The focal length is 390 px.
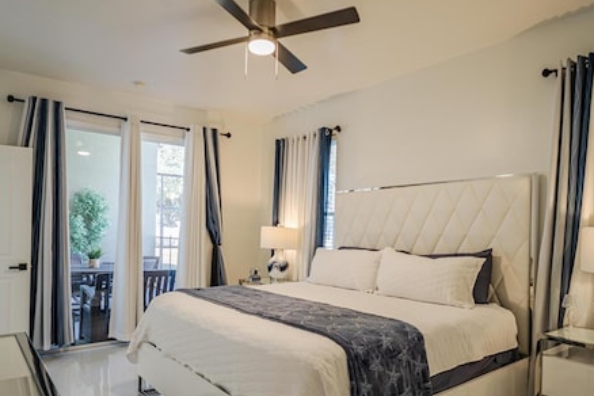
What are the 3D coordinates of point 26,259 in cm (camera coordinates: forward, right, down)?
(364, -263, 60)

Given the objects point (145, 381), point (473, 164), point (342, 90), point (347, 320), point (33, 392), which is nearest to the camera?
point (33, 392)

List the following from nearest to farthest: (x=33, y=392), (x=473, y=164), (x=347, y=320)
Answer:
(x=33, y=392) < (x=347, y=320) < (x=473, y=164)

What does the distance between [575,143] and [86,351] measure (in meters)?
4.77

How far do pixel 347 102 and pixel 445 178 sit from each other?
150 cm

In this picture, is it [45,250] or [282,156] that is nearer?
[45,250]

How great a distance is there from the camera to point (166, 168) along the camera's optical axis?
24.3 feet

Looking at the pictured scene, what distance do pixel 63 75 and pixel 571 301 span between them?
15.6ft

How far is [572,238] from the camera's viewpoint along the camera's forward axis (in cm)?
274

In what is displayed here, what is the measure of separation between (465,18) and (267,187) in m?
3.29

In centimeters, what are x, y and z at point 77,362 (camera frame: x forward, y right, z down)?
(366, -217, 163)

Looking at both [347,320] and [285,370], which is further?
[347,320]

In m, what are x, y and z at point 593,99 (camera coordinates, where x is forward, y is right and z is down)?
(2.75, 1.92, -0.63)

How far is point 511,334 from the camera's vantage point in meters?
2.78

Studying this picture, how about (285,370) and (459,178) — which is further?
(459,178)

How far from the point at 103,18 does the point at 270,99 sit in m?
2.16

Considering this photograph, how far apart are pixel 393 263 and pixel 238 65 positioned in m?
2.30

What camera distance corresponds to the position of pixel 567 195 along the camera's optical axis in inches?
111

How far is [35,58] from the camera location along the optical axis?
11.7ft

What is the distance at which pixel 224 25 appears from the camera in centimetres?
302

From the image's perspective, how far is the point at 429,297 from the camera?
2929mm

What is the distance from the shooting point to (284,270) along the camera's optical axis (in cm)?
483

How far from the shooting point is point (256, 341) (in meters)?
1.96
